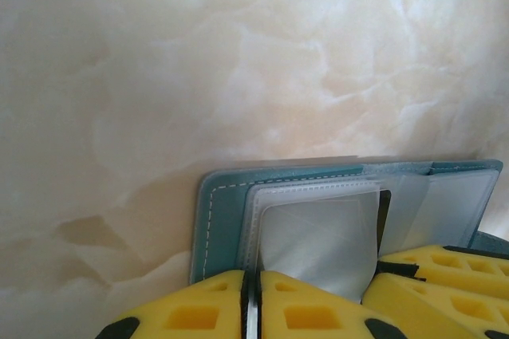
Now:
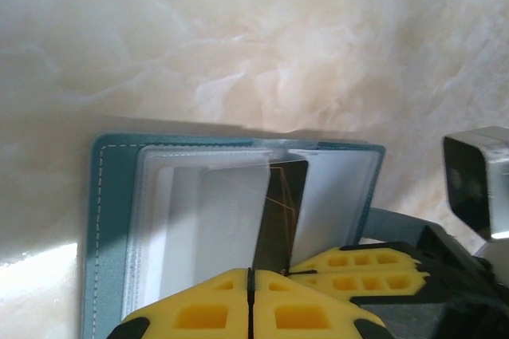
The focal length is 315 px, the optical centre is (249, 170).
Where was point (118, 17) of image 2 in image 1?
[377, 32]
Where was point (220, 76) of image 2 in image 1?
[420, 101]
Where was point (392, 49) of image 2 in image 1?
out of view
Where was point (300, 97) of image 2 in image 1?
[464, 134]
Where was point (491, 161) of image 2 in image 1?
out of view
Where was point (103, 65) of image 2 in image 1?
[353, 72]
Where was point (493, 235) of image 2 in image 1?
out of view
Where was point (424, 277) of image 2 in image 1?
out of view
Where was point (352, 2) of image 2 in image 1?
out of view
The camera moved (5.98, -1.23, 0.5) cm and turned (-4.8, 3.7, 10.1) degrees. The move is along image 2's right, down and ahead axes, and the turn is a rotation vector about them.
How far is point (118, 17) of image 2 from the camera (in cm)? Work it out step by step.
Match in image 1: (377, 32)
Lens distortion: small
With the camera's turn undone = (377, 32) rotated by (4.8, -3.7, -10.1) degrees = (330, -17)
Disparity in x = 330 - 118 = 212 px
Pixels from centre = 330 - 249 = 81 px
Depth = (focal length · move right - pixels from centre · move ahead) / disparity = (315 · 5.98 - 81 · 0.5) / 212 = (1883.7 - 40.5) / 212 = 1843.2 / 212 = 8.7 cm
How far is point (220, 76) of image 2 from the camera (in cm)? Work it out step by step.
Match in image 1: (420, 101)
Lens distortion: small
With the camera's turn undone = (420, 101) rotated by (4.8, -3.7, -10.1) degrees = (382, 48)
Disparity in x = 382 - 220 = 162 px
Pixels from centre = 382 - 249 = 133 px
Depth = (focal length · move right - pixels from centre · move ahead) / disparity = (315 · 5.98 - 133 · 0.5) / 162 = (1883.7 - 66.5) / 162 = 1817.2 / 162 = 11.2 cm
